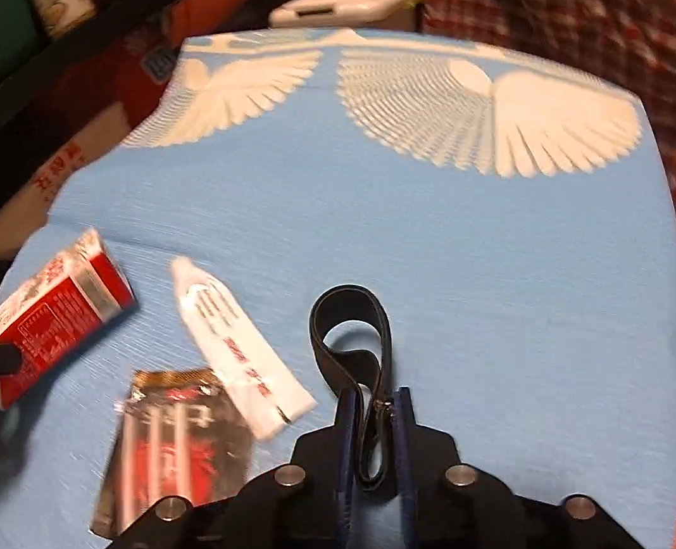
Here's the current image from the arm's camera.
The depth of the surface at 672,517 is 3 inches.
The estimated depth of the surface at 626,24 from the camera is 13 inches.
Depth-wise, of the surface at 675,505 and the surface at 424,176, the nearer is the surface at 675,505.
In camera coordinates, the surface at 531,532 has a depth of 2 inches.
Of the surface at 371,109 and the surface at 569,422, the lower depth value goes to the surface at 569,422.
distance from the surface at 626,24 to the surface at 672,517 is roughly 22 inches
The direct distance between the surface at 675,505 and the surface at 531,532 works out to 4 inches.
